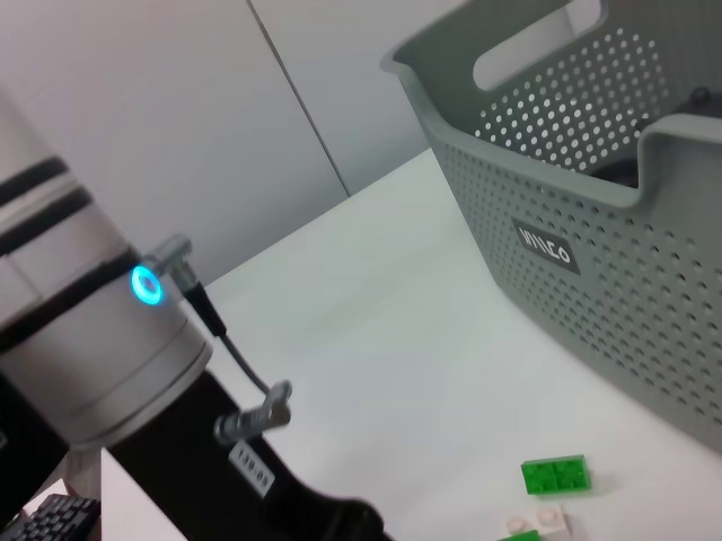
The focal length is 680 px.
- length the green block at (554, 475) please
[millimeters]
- 33 mm
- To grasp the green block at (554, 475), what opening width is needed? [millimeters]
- 18 mm
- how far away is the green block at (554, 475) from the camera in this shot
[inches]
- 14 in
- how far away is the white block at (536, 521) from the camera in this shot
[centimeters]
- 34 cm
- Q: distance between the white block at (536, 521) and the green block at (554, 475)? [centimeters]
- 3 cm
